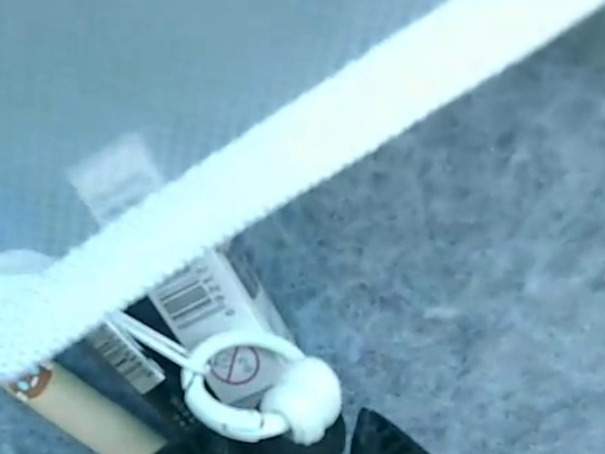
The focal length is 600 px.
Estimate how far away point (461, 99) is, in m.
0.110
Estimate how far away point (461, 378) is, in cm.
13.3
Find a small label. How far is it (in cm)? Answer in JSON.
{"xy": [111, 181], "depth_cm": 10.2}
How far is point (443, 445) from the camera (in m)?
0.140
